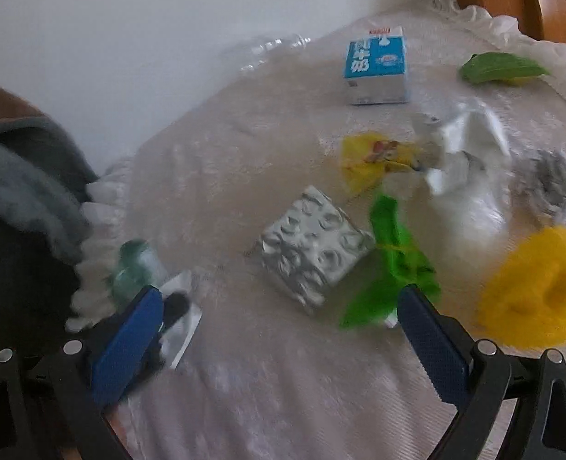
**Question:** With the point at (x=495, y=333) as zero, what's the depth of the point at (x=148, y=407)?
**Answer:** 102 millimeters

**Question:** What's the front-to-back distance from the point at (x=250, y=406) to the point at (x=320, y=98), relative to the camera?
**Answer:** 104 millimeters

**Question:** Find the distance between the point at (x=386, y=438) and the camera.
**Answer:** 150 millimeters

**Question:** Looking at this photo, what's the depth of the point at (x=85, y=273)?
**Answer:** 335 millimeters

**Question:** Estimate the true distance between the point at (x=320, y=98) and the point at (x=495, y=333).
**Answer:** 289 millimeters

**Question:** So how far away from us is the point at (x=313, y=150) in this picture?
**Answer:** 272 millimeters

